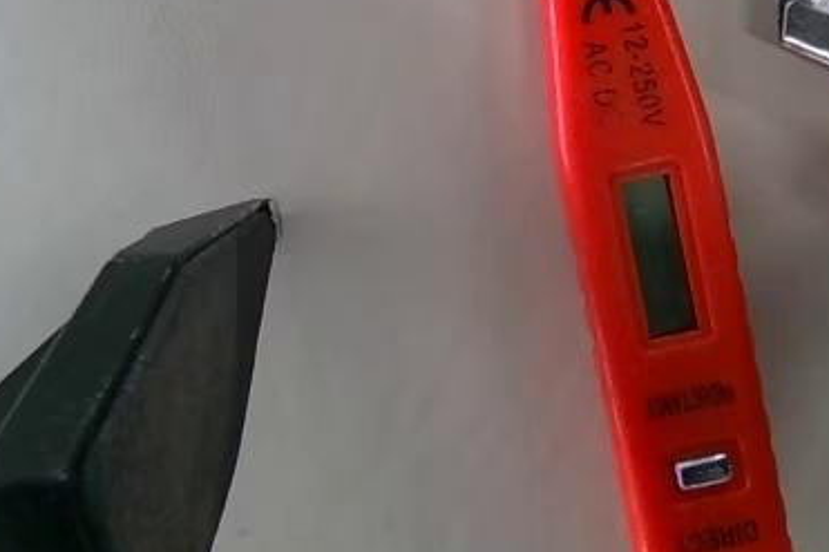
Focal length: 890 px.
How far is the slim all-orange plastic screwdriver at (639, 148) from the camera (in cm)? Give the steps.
Actual span ~ 1.6 cm
Edges: (556, 165), (710, 134)
Span in the image = sqrt((710 - 556)**2 + (165 - 134)**2) = 157 px
Depth = focal length * actual span / span in the image = 890 * 1.6 / 157 = 9.1 cm
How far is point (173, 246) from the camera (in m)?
0.080
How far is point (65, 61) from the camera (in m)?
0.102
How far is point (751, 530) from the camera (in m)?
0.093
